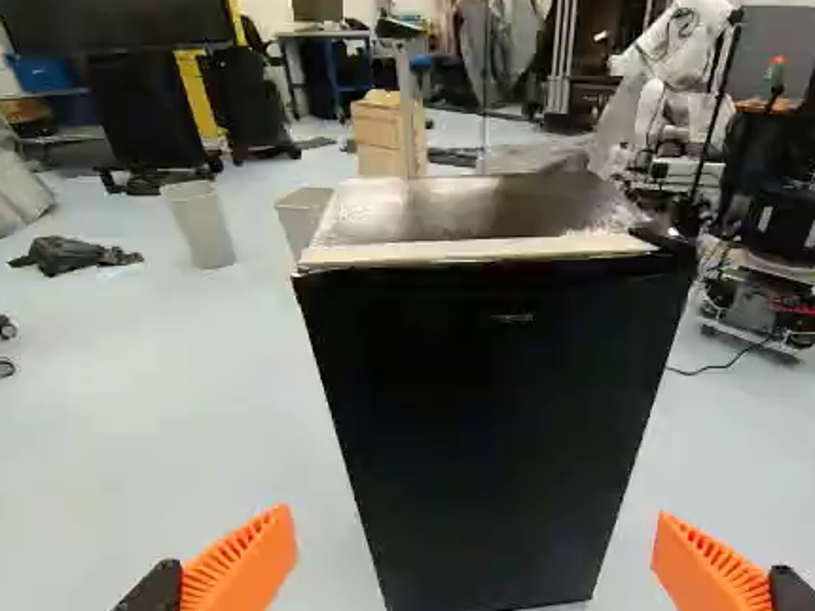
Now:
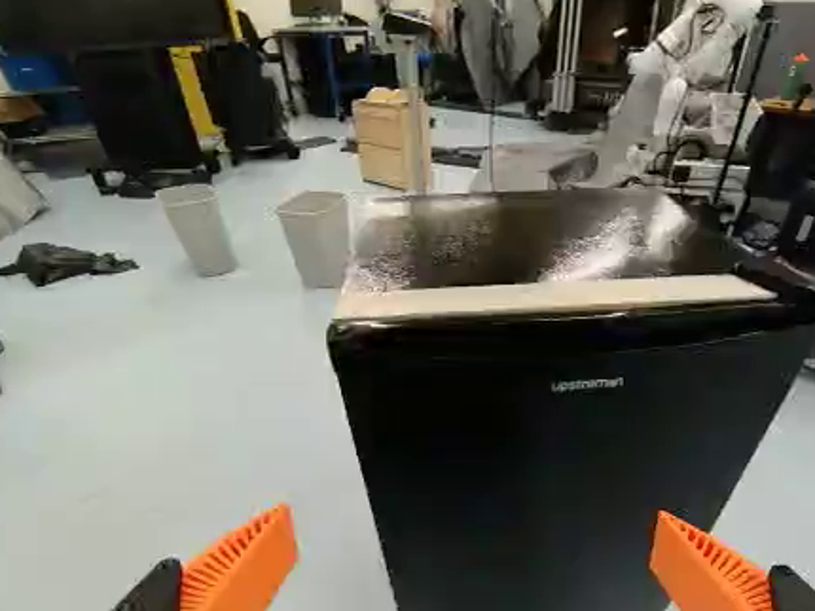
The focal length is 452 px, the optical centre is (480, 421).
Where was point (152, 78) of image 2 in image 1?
[158, 81]
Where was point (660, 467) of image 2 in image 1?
[576, 401]
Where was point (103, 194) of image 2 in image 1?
[110, 192]
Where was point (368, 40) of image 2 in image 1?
[369, 44]
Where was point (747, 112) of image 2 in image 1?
[721, 112]
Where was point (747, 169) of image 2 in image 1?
[722, 166]
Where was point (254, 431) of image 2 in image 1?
[250, 407]
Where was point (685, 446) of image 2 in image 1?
[594, 381]
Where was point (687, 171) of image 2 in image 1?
[665, 168]
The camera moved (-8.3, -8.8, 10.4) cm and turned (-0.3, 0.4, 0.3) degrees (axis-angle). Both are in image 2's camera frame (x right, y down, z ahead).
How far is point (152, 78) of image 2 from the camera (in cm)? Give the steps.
Match in image 1: (158, 81)
Lens distortion: too large to triangulate
Depth ~ 331.2 cm
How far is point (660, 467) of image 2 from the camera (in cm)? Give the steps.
Match in image 1: (576, 401)
Lens distortion: small
Without the rotation = (576, 401) rotated by (0.3, -0.4, -0.3) degrees = (573, 398)
Disparity in x = 573 - 660 = -87 px
Pixels from centre = 573 - 480 = 93 px
Depth = (focal length * move right - pixels from centre * move ahead) / disparity = (452 * (-8.3) - 93 * 10.4) / (-87) = (-3751.6 - 967.2) / (-87) = -4718.8 / (-87) = 54.2 cm
